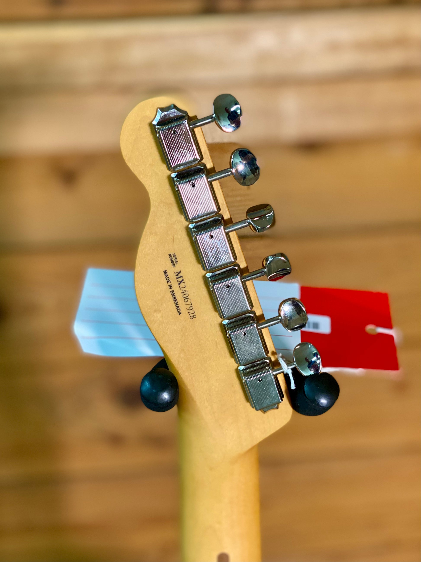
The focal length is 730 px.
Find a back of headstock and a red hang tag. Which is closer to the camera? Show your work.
Back of headstock: pixel (191, 291), depth: about 33.9 cm
Red hang tag: pixel (350, 328), depth: about 39.2 cm
Compare the depths: 33.9 < 39.2
Closer: back of headstock
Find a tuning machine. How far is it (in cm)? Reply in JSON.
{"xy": [183, 131], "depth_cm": 32.4}
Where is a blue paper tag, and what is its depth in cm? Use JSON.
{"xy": [127, 322], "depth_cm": 40.9}
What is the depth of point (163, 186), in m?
0.330
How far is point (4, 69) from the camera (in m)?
0.487
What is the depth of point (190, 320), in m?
0.341
